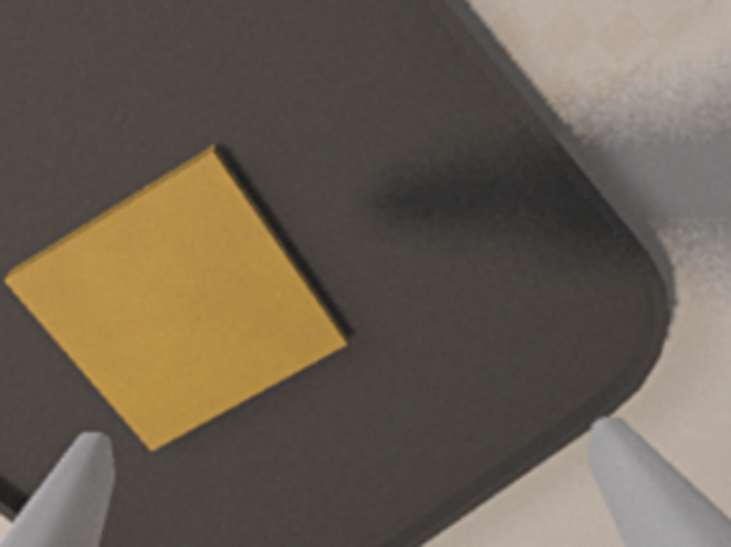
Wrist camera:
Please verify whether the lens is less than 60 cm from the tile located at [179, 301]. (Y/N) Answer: Y
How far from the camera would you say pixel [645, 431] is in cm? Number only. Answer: 32.5
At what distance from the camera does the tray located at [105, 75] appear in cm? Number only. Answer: 24.5
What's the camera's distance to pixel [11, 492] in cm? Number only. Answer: 30.3
